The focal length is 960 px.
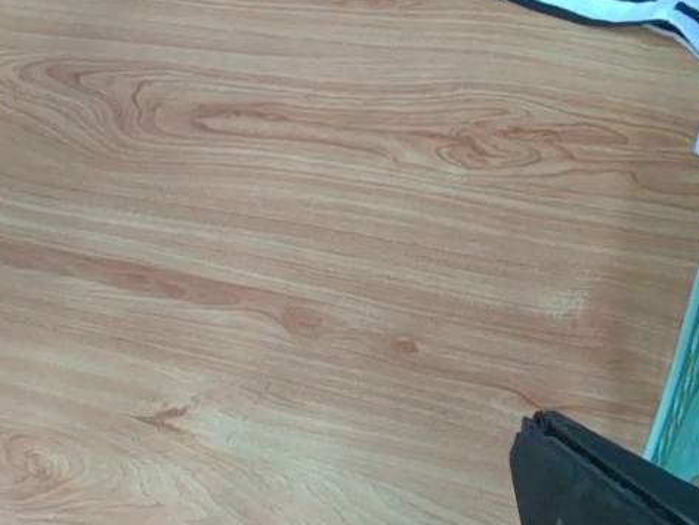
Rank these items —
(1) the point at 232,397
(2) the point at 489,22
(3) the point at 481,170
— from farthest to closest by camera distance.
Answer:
(2) the point at 489,22 → (3) the point at 481,170 → (1) the point at 232,397

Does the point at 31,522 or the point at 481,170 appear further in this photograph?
the point at 481,170

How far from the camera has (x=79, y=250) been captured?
470 millimetres

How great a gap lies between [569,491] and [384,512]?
27.2cm

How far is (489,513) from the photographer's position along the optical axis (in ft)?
1.237

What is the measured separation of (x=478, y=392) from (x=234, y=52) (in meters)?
0.227

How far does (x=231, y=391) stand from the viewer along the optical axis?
0.420 m

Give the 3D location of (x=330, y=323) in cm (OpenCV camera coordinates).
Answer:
(-1.0, 2.7, 42.6)

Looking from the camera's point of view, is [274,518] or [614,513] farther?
[274,518]

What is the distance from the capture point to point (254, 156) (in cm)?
47.5

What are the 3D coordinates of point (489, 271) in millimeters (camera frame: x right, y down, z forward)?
(59, 4, 423)

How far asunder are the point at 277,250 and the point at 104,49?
17.3cm

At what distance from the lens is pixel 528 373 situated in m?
0.400

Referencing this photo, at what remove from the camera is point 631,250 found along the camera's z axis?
0.416m

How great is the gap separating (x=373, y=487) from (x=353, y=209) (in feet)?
0.431

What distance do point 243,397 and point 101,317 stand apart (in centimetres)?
8.6

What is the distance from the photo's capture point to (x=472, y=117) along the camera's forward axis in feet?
1.511

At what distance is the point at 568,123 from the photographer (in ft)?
1.473

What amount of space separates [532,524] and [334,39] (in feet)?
1.289

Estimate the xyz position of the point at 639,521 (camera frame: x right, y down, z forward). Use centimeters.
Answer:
(3.0, 2.7, 10.1)

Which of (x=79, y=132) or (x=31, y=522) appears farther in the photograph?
(x=79, y=132)

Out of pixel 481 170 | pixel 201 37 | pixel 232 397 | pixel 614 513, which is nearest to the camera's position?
pixel 614 513

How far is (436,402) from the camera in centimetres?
40.1
